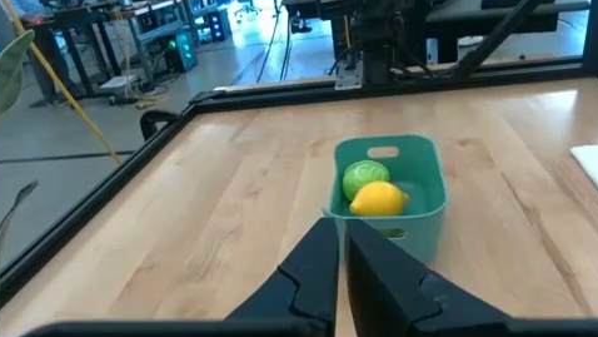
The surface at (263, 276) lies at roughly 36.0 cm from the camera.
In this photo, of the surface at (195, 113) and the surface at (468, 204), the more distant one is the surface at (195, 113).
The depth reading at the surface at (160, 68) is 464.4 cm.
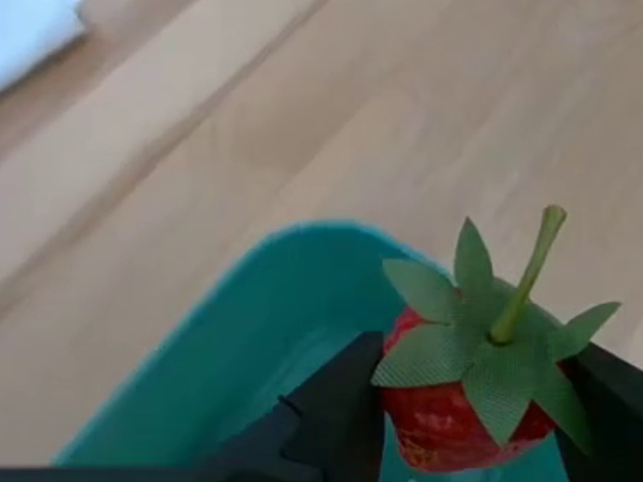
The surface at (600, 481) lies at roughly 7.4 cm from the camera.
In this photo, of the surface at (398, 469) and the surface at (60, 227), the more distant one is the surface at (60, 227).
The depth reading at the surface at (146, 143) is 23.5 cm.
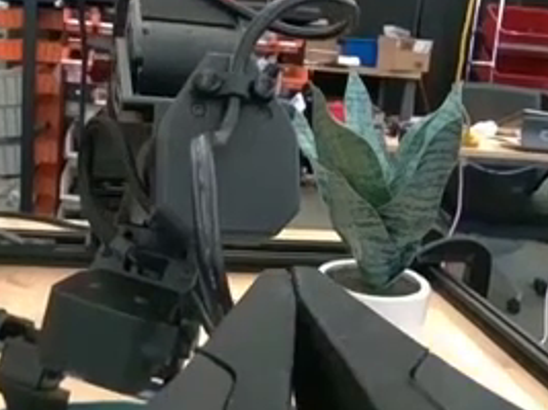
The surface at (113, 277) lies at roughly 29.5 cm from the camera.
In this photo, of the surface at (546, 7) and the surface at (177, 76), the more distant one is the surface at (546, 7).
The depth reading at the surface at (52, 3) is 243.2 cm.
